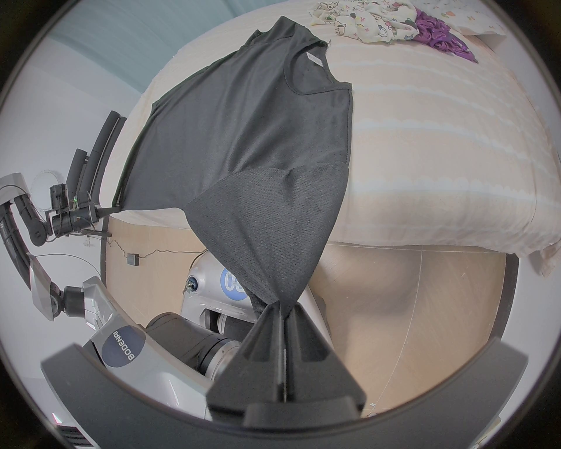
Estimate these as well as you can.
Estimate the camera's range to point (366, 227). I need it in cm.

18.9 cm or so.

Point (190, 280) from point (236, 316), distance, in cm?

Just about 17.4 cm.

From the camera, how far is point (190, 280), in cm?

Close to 39.3 cm.

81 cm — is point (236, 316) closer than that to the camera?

yes

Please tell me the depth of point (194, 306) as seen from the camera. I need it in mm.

It's about 399 mm away.

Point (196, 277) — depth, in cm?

Point (196, 277) sits about 39.5 cm away.

